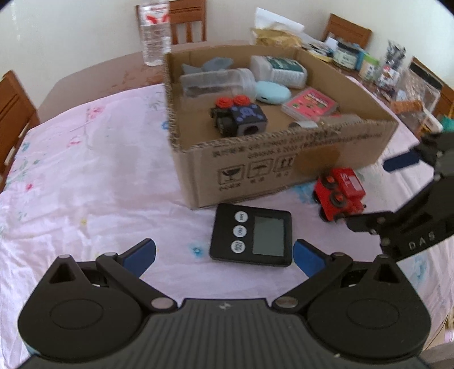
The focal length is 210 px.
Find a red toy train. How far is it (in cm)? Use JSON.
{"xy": [339, 192], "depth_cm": 17.5}
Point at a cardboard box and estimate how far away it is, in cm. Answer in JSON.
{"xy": [218, 169], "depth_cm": 15.2}
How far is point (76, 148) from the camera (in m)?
0.235
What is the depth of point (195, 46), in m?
0.491
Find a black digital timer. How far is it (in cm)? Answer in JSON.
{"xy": [249, 235], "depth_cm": 17.1}
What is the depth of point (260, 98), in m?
0.269
